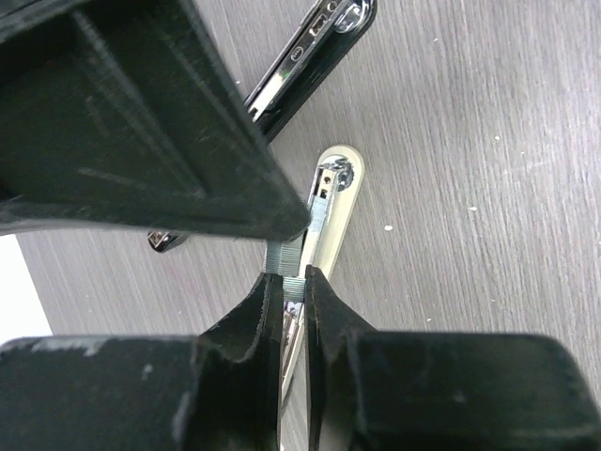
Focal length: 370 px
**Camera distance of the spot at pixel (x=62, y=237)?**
46.2 cm

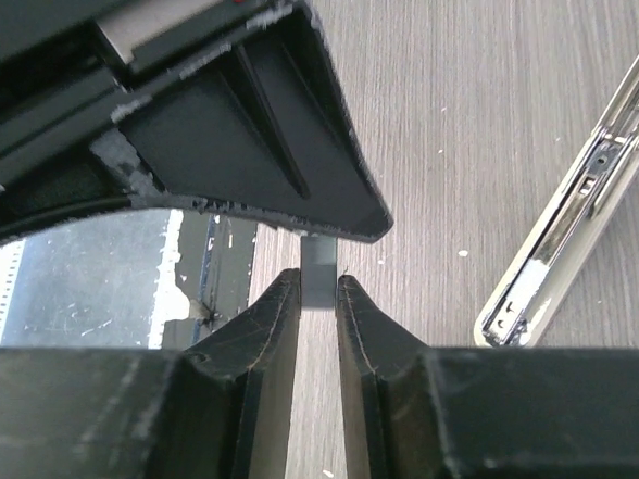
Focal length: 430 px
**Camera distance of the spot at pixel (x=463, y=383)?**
3.2 cm

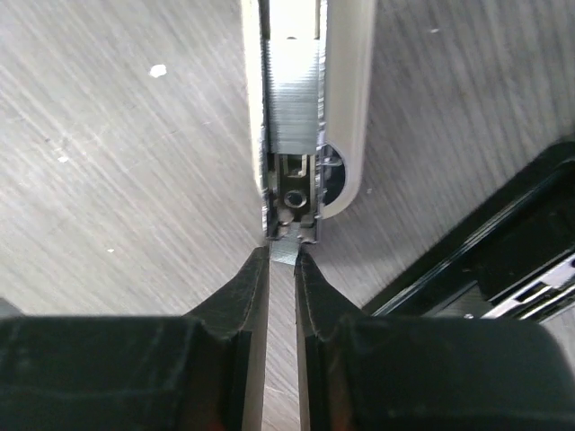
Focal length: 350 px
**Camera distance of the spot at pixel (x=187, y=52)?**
10.9 cm

